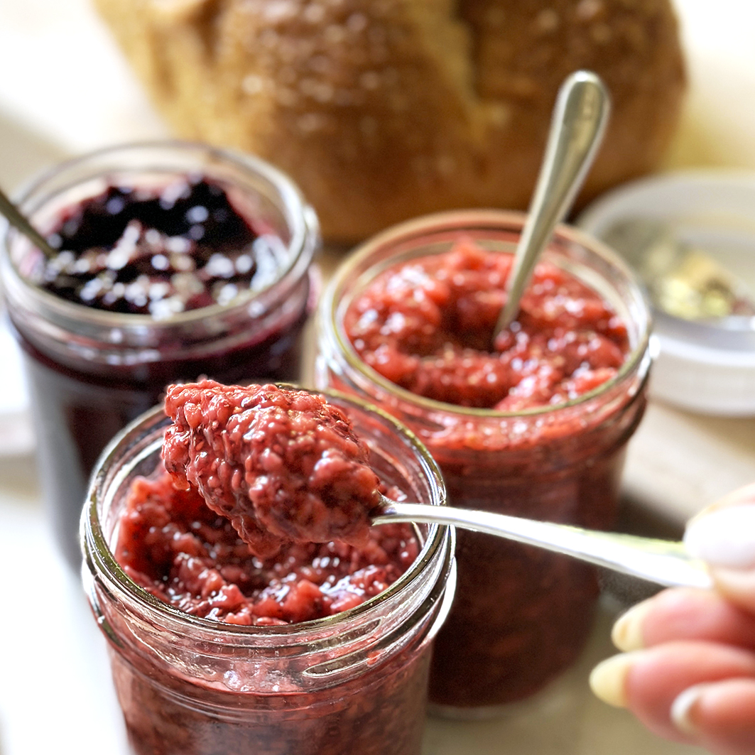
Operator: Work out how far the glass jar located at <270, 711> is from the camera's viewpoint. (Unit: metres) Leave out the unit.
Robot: 0.364
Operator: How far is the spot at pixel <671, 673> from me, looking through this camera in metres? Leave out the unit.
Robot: 0.327
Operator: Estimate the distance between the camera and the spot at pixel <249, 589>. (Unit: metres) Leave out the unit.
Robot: 0.381
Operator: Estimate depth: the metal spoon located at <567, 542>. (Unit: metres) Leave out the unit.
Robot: 0.342
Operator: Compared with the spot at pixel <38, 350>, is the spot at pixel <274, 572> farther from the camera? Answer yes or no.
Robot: no
